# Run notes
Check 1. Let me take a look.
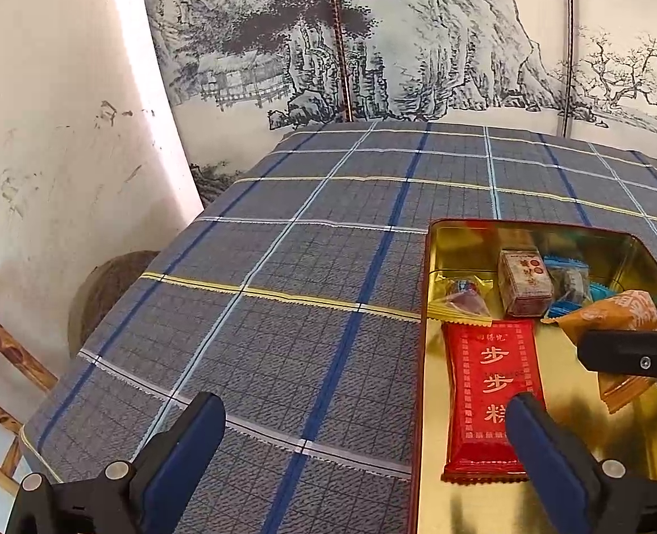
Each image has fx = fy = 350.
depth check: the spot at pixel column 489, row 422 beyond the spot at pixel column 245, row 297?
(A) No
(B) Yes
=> (A) No
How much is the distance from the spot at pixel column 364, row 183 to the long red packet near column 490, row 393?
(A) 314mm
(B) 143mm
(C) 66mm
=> (A) 314mm
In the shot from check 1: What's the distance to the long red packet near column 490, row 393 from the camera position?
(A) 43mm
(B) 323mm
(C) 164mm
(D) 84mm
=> (C) 164mm
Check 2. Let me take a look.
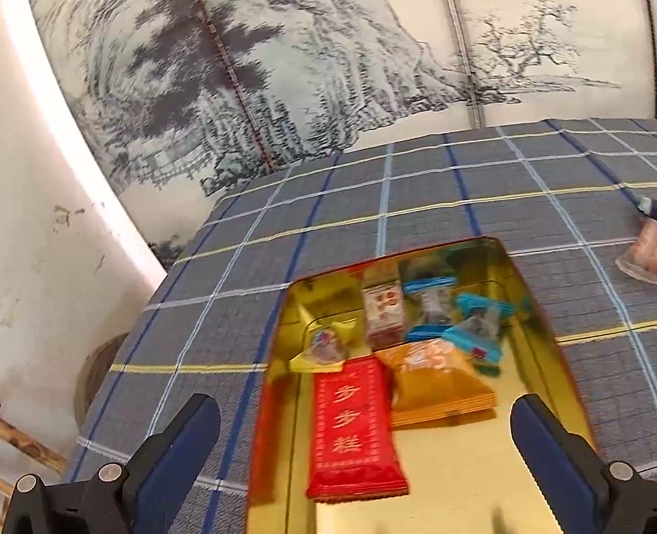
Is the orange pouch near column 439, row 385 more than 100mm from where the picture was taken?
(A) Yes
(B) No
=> (A) Yes
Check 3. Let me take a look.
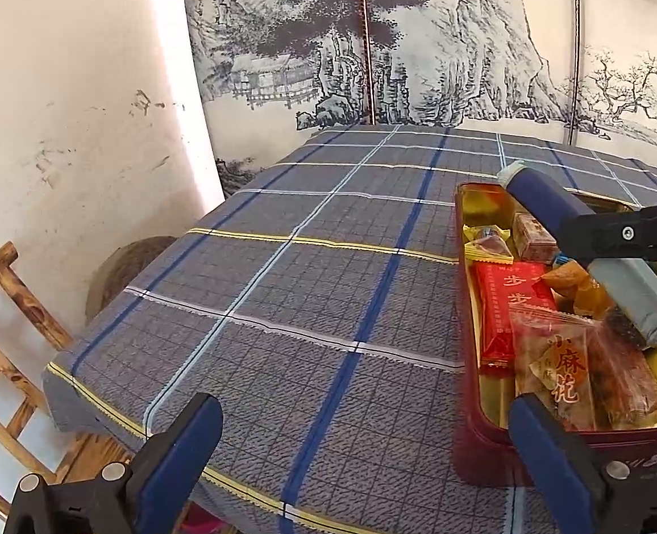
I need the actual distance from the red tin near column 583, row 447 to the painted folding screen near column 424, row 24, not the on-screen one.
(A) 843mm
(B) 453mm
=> (A) 843mm
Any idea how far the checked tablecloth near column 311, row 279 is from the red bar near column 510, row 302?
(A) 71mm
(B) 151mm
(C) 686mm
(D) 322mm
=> (B) 151mm
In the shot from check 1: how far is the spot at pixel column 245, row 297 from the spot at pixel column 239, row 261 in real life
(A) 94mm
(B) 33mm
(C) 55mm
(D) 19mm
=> (C) 55mm
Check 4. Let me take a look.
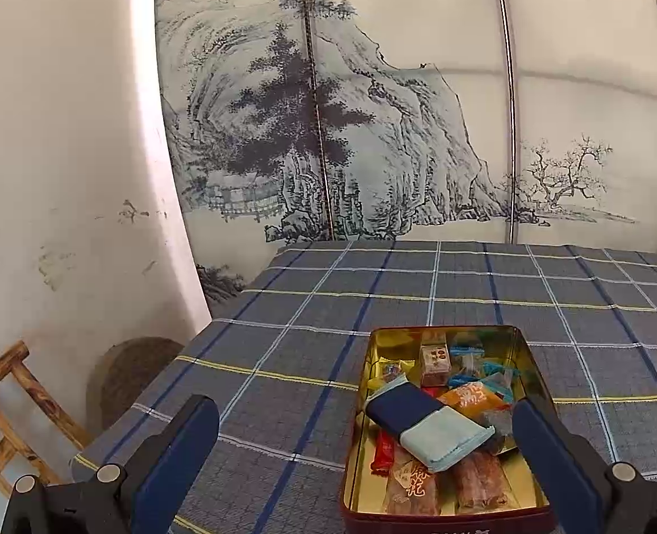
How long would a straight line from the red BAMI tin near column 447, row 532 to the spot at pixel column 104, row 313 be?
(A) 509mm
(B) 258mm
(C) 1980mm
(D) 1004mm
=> (D) 1004mm
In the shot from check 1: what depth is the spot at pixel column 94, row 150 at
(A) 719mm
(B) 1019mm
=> (A) 719mm
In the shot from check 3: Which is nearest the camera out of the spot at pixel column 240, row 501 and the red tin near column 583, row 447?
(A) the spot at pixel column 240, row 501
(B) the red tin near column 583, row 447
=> (B) the red tin near column 583, row 447
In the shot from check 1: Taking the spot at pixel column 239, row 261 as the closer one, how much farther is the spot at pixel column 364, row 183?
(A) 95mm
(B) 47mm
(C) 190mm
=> (A) 95mm
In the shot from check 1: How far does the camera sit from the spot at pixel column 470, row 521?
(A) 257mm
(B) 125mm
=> (B) 125mm
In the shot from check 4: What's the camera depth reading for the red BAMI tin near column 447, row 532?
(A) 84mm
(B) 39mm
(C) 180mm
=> (C) 180mm
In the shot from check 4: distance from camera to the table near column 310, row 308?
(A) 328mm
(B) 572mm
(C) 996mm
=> (B) 572mm
